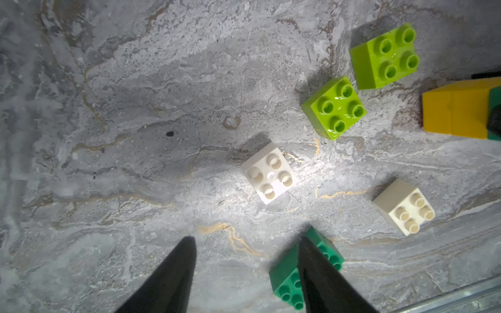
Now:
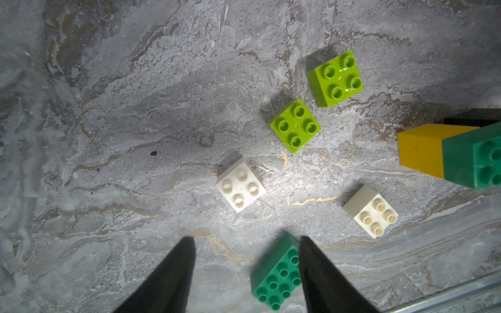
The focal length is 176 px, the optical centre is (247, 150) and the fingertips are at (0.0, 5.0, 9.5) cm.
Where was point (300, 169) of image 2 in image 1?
[332, 159]
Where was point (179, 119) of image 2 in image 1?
[202, 95]
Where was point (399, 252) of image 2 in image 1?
[423, 250]
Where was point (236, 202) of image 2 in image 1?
[267, 192]
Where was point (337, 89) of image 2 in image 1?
[390, 67]
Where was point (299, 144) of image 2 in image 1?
[343, 129]
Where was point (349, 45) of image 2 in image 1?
[400, 20]
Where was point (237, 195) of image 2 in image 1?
[267, 184]
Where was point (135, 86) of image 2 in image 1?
[151, 52]
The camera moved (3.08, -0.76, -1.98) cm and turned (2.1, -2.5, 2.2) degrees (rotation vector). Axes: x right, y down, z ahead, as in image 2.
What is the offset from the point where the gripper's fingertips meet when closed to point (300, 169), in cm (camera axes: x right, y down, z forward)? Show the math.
In image 1: (332, 159)
Lens distortion: small
Corrected for the turn = (332, 159) rotated by (-2.1, 2.5, -2.2) degrees = (342, 162)
Disparity in x = 342 - 300 = 42 px
Pixels from centre = 342 - 247 = 95 px
Depth = (focal length * move right - pixels from centre * move ahead) / disparity = (176 * 3.08 - 95 * (-1.98)) / 42 = (542.08 - (-188.1)) / 42 = 730.18 / 42 = 17.4 cm
Right of the camera: about 5.2 cm
Down from the camera: about 1.7 cm
Offset = (right, down, depth) - fingertips = (5.2, 1.7, 17.4) - (0.0, 5.0, 9.5) = (5.2, -3.3, 7.9) cm
Would the fingertips close on that exact spot? no
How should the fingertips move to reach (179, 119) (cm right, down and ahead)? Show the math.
In image 1: (202, 95)
Lens distortion: small
Corrected for the turn = (202, 95) rotated by (-2.1, 2.5, -2.2) degrees = (209, 104)
Disparity in x = 209 - 179 = 30 px
Pixels from centre = 209 - 247 = -38 px
Depth = (focal length * move right - pixels from centre * move ahead) / disparity = (176 * 3.08 - (-38) * (-1.98)) / 30 = (542.08 - 75.24) / 30 = 466.84 / 30 = 15.6 cm
Right of the camera: about -6.0 cm
Down from the camera: about -2.6 cm
Offset = (right, down, depth) - fingertips = (-6.0, -2.6, 15.6) - (0.0, 5.0, 9.5) = (-6.0, -7.6, 6.1) cm
Would the fingertips close on that exact spot? no
